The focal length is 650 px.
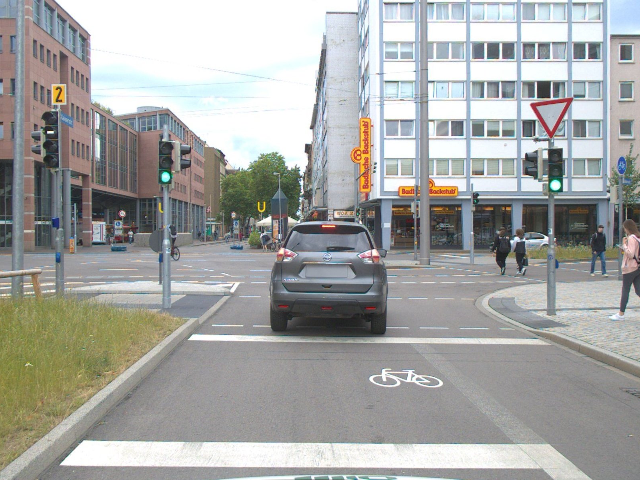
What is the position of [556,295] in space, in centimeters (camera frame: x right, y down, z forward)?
(581, 131, 1595)

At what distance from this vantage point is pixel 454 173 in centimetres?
4935

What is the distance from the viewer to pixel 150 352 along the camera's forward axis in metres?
7.46

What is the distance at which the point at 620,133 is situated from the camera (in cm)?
5411

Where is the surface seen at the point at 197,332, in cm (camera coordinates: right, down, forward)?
(-186, 134, 979)

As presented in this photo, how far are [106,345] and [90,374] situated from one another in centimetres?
119

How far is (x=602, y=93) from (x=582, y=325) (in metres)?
44.1

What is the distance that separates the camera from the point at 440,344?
30.2 ft

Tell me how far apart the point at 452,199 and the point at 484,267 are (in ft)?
71.8

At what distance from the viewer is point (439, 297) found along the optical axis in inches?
632

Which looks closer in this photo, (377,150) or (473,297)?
(473,297)

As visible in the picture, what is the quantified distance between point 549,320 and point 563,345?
245cm

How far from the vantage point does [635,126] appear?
164ft

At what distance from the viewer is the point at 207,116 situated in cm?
3124

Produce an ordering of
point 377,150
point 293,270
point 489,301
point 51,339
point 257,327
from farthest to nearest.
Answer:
1. point 377,150
2. point 489,301
3. point 257,327
4. point 293,270
5. point 51,339

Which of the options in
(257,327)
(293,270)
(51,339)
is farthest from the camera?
(257,327)

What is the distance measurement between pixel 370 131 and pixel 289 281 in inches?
1695

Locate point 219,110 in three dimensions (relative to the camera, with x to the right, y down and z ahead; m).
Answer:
(-4.73, -5.83, 30.42)

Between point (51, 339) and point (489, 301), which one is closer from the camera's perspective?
point (51, 339)

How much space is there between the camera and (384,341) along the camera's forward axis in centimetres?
943

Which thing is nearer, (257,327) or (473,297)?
(257,327)

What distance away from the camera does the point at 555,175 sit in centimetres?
4947

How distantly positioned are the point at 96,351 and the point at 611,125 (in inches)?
1994
